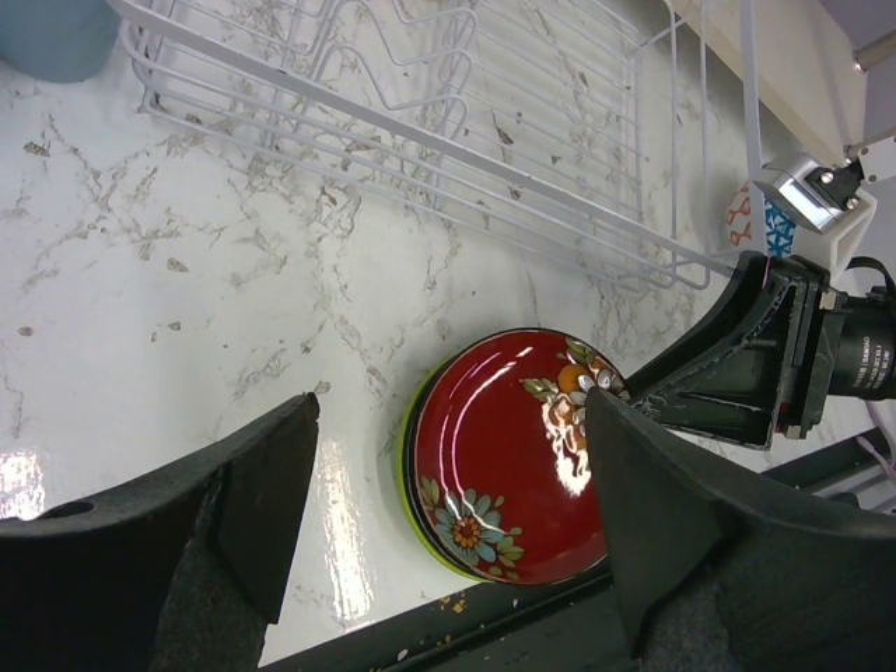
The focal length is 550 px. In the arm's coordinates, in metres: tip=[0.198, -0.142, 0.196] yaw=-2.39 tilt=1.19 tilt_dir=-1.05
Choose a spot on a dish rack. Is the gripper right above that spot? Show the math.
Dish rack: pixel (490, 115)
Spot straight below the gripper: (289, 444)
Gap right in the image ≈ 0.136 m
Gap up in the image ≈ 0.257 m
Image right, in the arm's axes = (cos(yaw), sin(yaw)) = (cos(-2.39), sin(-2.39)) = (-0.731, -0.683)
Image up, in the arm's axes = (-sin(yaw), cos(yaw)) = (0.683, -0.731)
Move = gap right × image right + gap up × image up = 0.136 × (-0.731, -0.683) + 0.257 × (0.683, -0.731) = (0.076, -0.281) m
Target = tip + move = (0.198, -0.142) + (0.076, -0.281) = (0.274, -0.423) m
Distance to move = √(0.076² + (-0.281)²) = 0.291 m
Lined up (within 0.02 m)? 0.291 ≥ 0.02, so no
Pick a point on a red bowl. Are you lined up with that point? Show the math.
Red bowl: pixel (506, 496)
Spot straight below the gripper: (289, 444)
Gap right in the image ≈ 0.126 m
Gap up in the image ≈ -0.030 m
Image right, in the arm's axes = (cos(yaw), sin(yaw)) = (cos(-2.39), sin(-2.39)) = (-0.731, -0.683)
Image up, in the arm's axes = (-sin(yaw), cos(yaw)) = (0.683, -0.731)
Move = gap right × image right + gap up × image up = 0.126 × (-0.731, -0.683) + (-0.030) × (0.683, -0.731) = (-0.113, -0.064) m
Target = tip + move = (0.198, -0.142) + (-0.113, -0.064) = (0.085, -0.206) m
Distance to move = √((-0.113)² + (-0.064)²) = 0.130 m
Lined up (within 0.02 m)? 0.130 ≥ 0.02, so no
